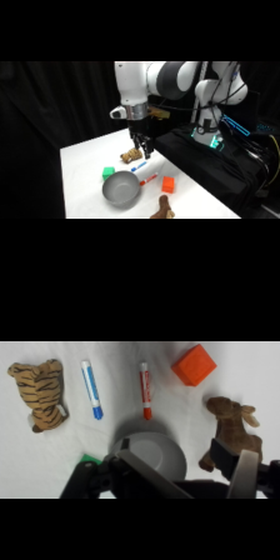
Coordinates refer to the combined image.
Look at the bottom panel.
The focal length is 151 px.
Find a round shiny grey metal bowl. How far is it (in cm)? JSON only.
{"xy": [150, 454], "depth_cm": 37.0}
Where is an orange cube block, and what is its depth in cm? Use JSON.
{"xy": [194, 365], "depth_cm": 28.1}
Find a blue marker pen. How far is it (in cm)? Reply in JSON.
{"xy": [91, 389], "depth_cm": 31.5}
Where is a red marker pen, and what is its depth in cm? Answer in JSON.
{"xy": [145, 393], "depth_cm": 32.3}
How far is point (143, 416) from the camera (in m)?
0.35
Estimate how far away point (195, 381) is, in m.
0.29
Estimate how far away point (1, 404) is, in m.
0.33
